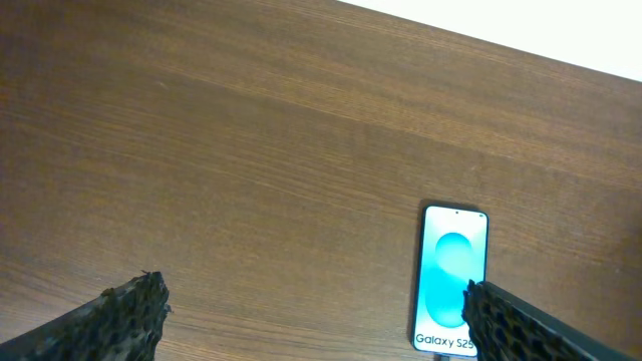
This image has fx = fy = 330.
Question: If we only count the gripper's forward direction, how far is the phone from the fingertips (centimeters)?
Answer: 21.6 centimetres

Question: I need to center on the phone. Shift left or right?
Answer: right

